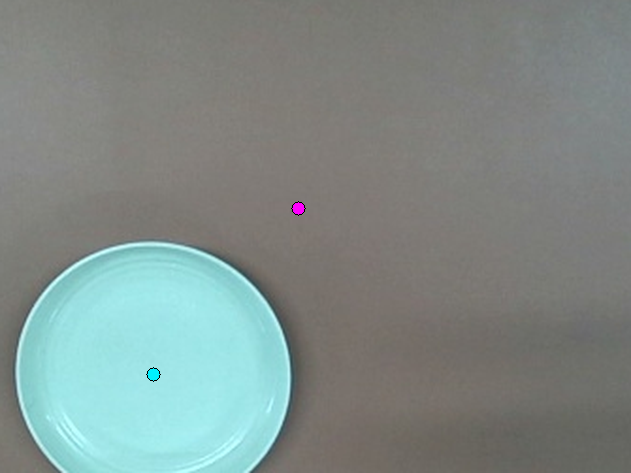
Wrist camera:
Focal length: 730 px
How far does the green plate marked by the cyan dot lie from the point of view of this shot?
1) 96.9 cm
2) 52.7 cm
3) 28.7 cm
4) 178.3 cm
2
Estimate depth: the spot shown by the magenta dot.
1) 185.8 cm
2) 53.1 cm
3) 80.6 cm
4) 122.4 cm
2
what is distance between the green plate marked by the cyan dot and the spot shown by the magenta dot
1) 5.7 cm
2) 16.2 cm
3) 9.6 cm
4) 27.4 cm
2
